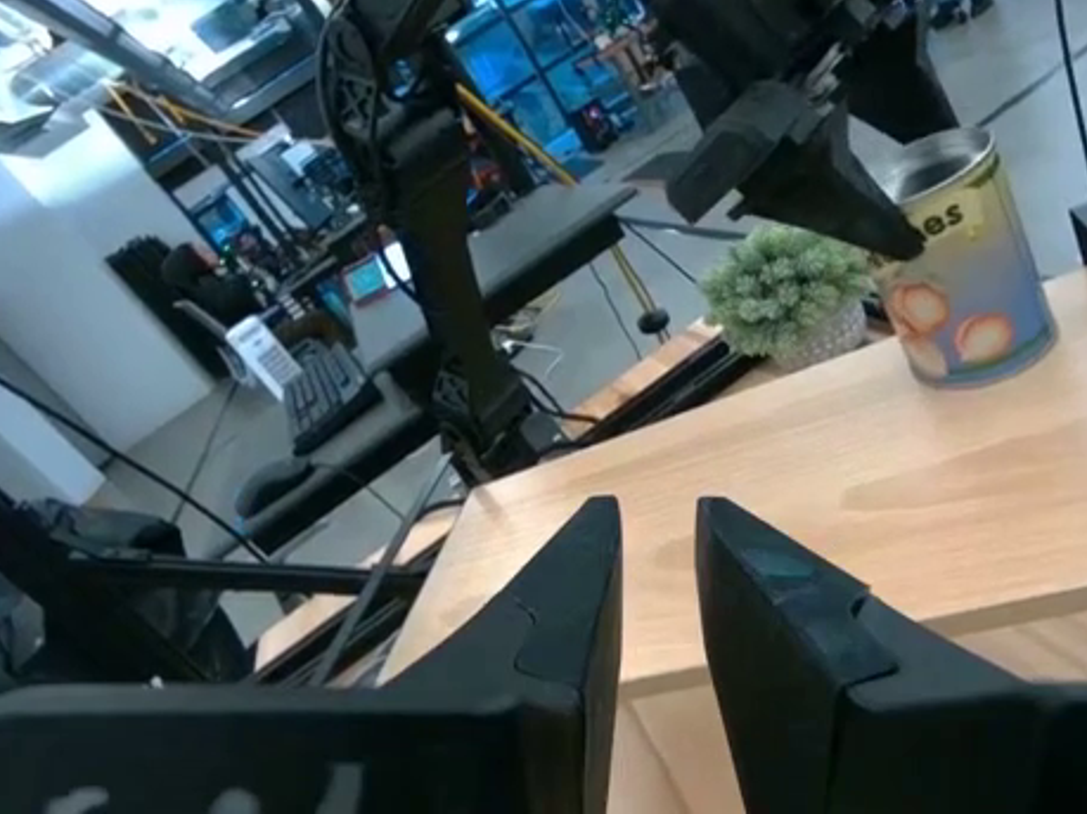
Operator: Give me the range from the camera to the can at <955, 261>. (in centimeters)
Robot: 32.1 cm
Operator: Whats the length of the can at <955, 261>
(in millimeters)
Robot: 114 mm
